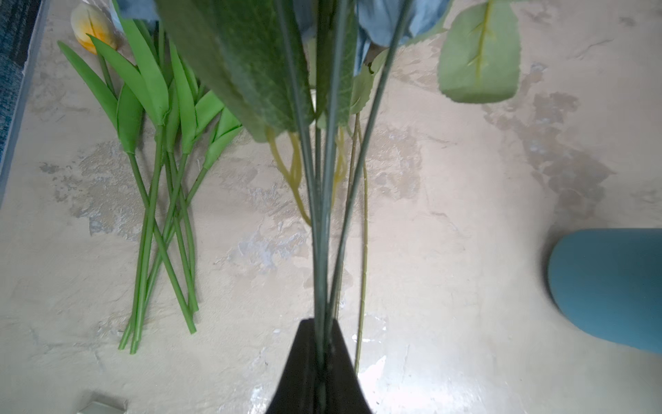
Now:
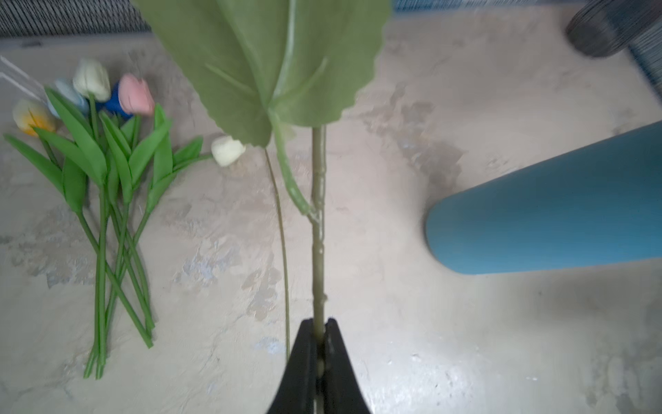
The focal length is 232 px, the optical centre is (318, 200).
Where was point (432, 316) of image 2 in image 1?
[536, 379]
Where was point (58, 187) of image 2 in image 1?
[112, 118]
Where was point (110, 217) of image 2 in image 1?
[164, 167]
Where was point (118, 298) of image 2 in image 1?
[163, 264]
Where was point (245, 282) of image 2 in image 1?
[309, 279]
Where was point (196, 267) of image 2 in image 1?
[254, 247]
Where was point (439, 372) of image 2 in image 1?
out of view
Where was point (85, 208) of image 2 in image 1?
[138, 150]
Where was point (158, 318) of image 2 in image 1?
[203, 298]
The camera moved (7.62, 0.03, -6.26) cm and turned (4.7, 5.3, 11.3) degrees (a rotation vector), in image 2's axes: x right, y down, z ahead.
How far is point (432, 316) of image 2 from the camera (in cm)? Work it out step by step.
Same point in image 1: (536, 379)
Lens distortion: small, but non-square pixels can throw off triangulation
Depth: about 29.7 cm
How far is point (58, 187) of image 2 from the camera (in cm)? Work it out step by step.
Same point in image 1: (112, 118)
Lens distortion: small
Corrected for the turn = (112, 118) rotated by (-4.7, -5.3, -11.3) degrees = (63, 179)
Shift in y = 179 - 187 = -8 px, too small to triangulate
Depth: about 27.4 cm
